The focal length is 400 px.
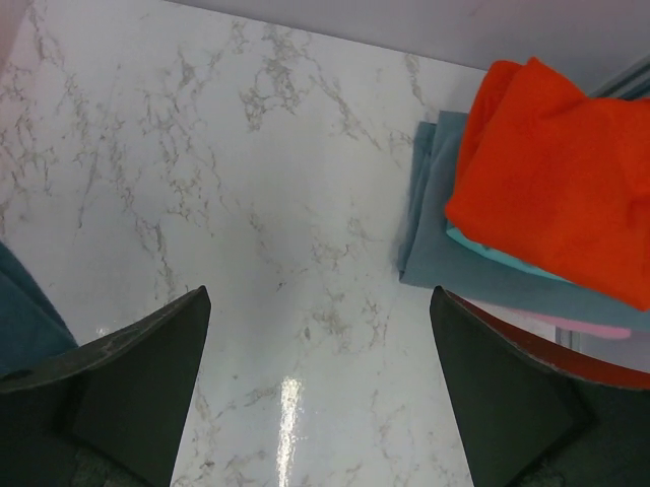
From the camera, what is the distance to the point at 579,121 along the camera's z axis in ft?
1.166

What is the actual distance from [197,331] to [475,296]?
1.023ft

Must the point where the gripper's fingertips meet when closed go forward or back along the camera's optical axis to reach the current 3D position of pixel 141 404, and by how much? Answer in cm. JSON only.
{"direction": "back", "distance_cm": 5.4}

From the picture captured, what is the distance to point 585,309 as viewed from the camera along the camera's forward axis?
1.235ft

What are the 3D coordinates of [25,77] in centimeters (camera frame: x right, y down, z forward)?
(-30.7, -17.2, 40.5)

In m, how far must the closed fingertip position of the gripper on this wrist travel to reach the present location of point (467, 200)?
0.234

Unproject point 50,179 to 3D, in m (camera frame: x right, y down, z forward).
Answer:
(-0.271, -0.065, 0.391)

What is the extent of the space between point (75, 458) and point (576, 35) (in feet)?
1.771

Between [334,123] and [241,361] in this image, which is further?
[334,123]

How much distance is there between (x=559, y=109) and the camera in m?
0.364

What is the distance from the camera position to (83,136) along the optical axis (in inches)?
15.88

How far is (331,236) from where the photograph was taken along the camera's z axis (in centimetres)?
42.4

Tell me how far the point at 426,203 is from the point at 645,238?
7.39 inches

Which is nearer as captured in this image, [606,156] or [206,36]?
[606,156]

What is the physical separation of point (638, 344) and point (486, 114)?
0.289 meters

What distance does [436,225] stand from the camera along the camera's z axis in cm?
38.9

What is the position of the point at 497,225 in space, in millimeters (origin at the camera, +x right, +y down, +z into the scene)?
(147, -16, 335)

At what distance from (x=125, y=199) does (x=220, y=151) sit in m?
0.108

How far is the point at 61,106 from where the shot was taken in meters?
0.405

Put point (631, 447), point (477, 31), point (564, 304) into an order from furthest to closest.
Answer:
1. point (477, 31)
2. point (564, 304)
3. point (631, 447)

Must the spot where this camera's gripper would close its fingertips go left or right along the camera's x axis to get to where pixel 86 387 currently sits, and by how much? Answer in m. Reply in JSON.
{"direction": "left", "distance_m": 0.042}

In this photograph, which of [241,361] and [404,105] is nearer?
[241,361]

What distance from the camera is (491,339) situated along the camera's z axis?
97mm

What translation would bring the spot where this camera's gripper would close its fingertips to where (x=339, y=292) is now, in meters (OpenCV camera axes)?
(0.019, 0.029, 0.265)

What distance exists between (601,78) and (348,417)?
0.497 metres

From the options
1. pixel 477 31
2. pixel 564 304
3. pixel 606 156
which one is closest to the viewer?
pixel 606 156

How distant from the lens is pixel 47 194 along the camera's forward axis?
15.27 inches
